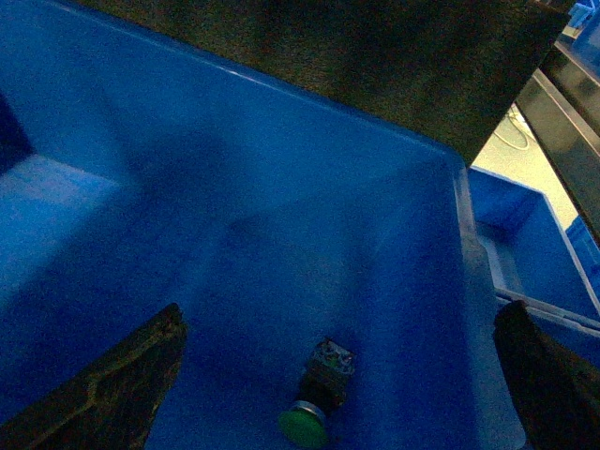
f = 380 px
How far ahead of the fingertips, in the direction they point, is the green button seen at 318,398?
0.097 metres forward.
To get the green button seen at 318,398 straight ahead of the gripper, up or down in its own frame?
Down.
